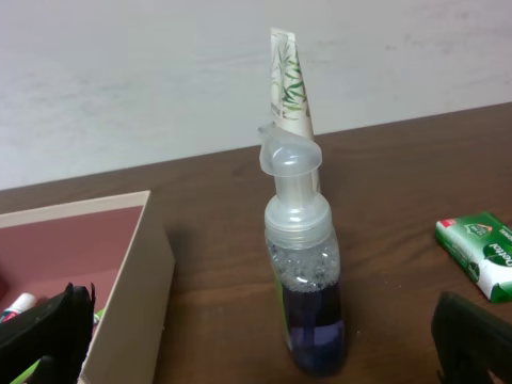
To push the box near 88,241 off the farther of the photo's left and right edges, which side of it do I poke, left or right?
left
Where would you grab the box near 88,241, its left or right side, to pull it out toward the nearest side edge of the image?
left
